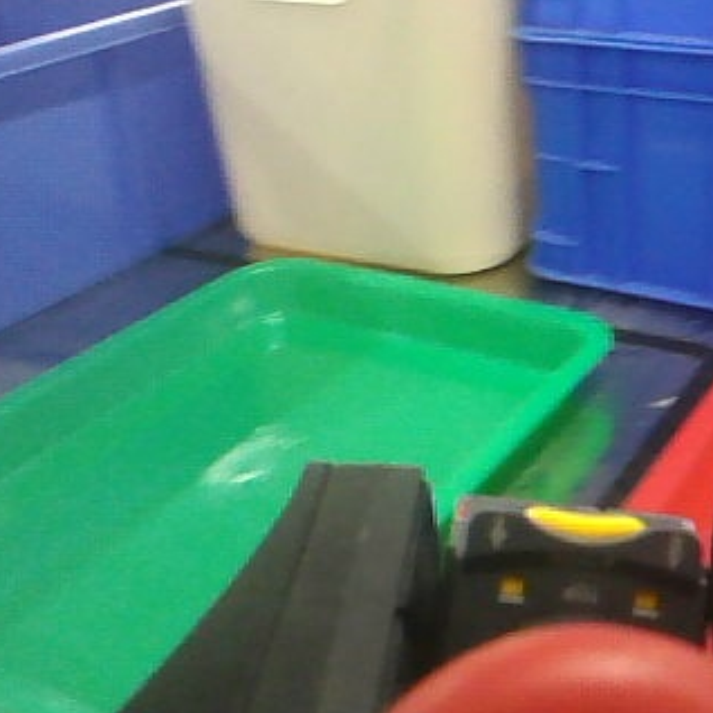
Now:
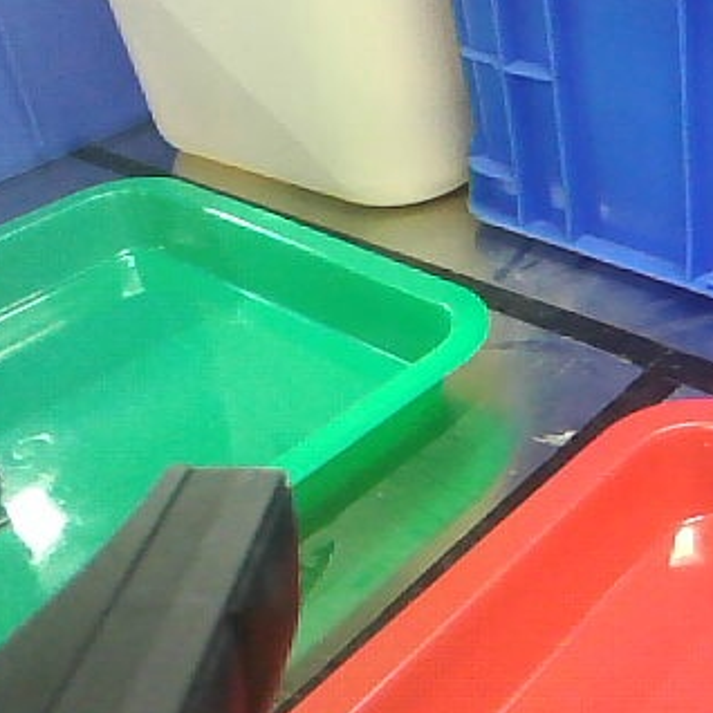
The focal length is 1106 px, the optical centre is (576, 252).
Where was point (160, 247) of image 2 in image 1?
[299, 310]
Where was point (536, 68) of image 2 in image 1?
[606, 163]
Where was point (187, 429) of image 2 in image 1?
[403, 419]
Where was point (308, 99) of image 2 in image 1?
[410, 195]
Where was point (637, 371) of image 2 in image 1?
[698, 361]
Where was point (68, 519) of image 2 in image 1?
hidden
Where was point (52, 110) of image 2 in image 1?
[153, 216]
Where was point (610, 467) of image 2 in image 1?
out of view
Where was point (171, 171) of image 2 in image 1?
[264, 260]
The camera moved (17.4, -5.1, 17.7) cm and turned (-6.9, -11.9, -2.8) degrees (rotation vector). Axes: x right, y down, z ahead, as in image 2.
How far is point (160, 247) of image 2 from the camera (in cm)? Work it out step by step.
In image 1: (299, 310)
Lens distortion: small
Corrected for the turn = (299, 310) rotated by (6.9, 11.9, 2.8) degrees = (535, 169)
Parallax in x = 535 − 160 = 375 px
Pixels from centre = 535 − 576 = -41 px
Depth = (focal length × move right − pixels from centre × move ahead) / parallax = (1106 × 17.4 − (-41) × 17.7) / 375 = (19244.4 − (-725.7)) / 375 = 19970.1 / 375 = 53.3 cm
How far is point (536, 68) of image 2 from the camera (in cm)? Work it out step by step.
In image 1: (606, 163)
Lens distortion: small
Corrected for the turn = (606, 163) rotated by (6.9, 11.9, 2.8) degrees = (851, 29)
Parallax in x = 851 − 536 = 315 px
Pixels from centre = 851 − 576 = 275 px
Depth = (focal length × move right − pixels from centre × move ahead) / parallax = (1106 × 17.4 − 275 × 17.7) / 315 = (19244.4 − 4867.5) / 315 = 14376.9 / 315 = 45.6 cm
